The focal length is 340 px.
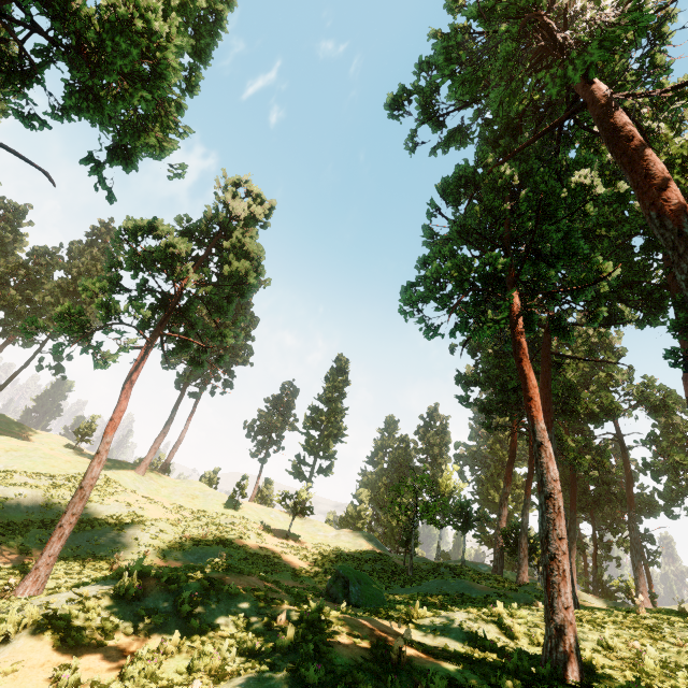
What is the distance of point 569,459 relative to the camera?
26.9 metres

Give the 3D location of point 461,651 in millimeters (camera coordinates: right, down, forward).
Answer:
(2975, 7785, 8695)

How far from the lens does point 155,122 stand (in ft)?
40.3

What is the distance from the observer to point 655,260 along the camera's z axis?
21.9 metres

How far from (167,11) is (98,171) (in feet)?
21.3

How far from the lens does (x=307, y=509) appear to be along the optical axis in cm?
3497

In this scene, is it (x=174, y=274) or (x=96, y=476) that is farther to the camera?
(x=174, y=274)

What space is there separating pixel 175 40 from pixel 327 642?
17727 mm

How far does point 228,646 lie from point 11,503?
22266 millimetres

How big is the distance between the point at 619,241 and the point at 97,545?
130ft

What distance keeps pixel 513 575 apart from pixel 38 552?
134ft

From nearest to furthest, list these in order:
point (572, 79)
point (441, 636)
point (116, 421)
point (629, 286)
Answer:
point (441, 636) → point (572, 79) → point (116, 421) → point (629, 286)

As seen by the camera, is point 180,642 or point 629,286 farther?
point 629,286

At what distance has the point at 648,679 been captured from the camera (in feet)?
24.6

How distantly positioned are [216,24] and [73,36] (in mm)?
9177

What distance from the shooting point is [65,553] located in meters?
18.7

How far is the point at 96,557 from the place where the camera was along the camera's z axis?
1888cm

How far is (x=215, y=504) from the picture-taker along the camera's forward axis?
36.5 m

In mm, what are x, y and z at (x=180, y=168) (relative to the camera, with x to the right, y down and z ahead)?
(-7033, -7540, 14758)

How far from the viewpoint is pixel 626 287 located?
2312 cm

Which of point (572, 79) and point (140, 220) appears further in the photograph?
point (140, 220)

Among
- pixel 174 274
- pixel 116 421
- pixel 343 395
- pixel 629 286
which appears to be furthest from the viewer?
pixel 343 395

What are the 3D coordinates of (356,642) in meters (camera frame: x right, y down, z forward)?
(0.30, 7.25, 8.36)
